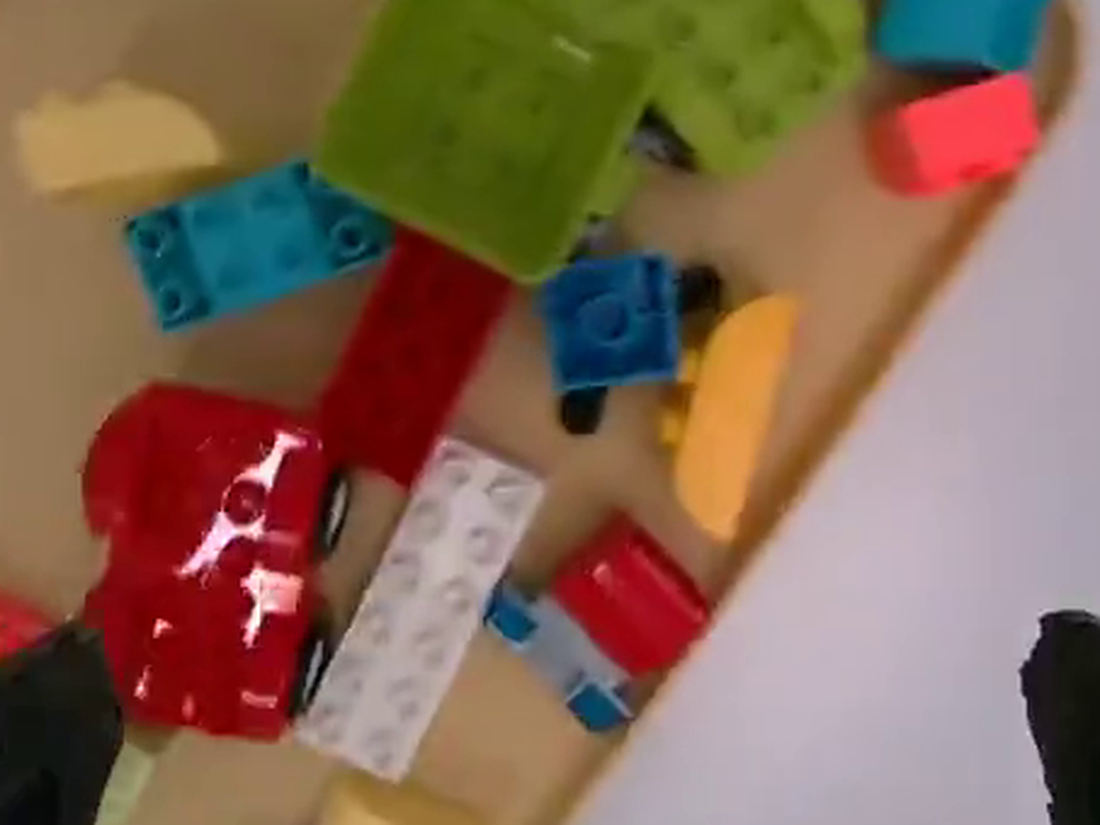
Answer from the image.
[request] How long is the white brick, measured along its longest visible side?
A: 33.3 centimeters
B: 5.4 centimeters
C: 18.1 centimeters
D: 9.9 centimeters
[reply] D
[request] Does a 4.9 centimeters opening suffice to grasp the white brick across its width?
A: Yes
B: No
[reply] A
[request] What's the depth to the white brick?
A: 44.8 centimeters
B: 26.1 centimeters
[reply] B
